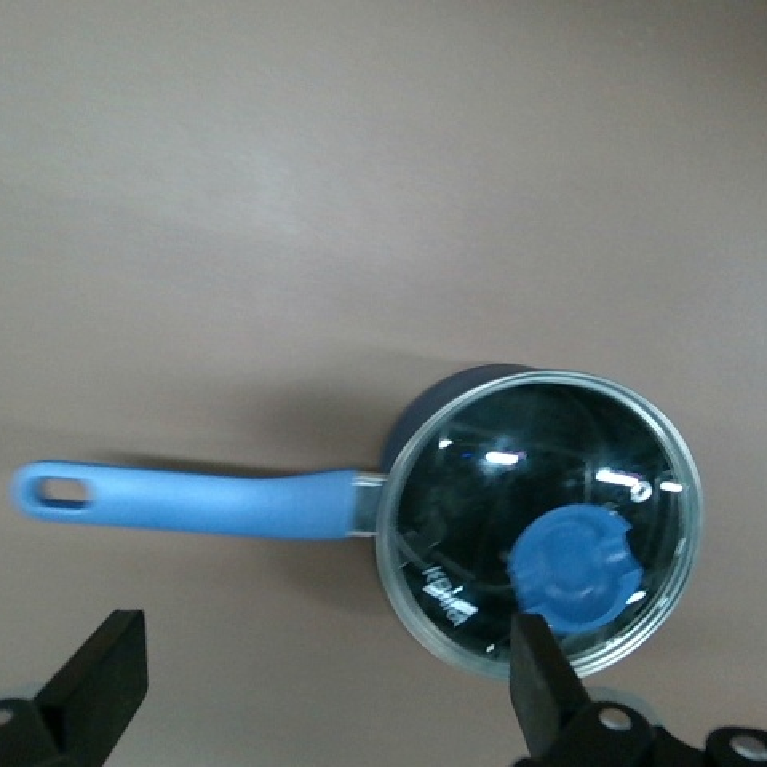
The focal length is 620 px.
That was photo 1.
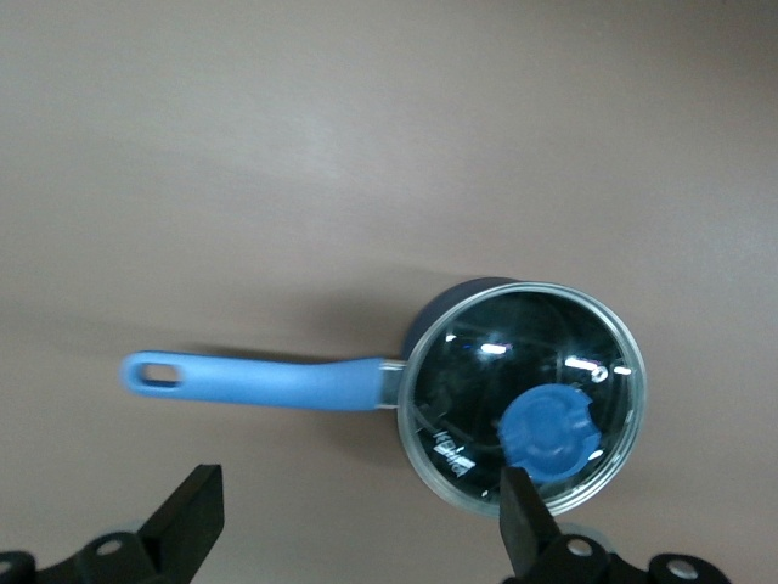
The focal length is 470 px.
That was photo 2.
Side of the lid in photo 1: right.
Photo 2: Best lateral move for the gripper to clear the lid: left.
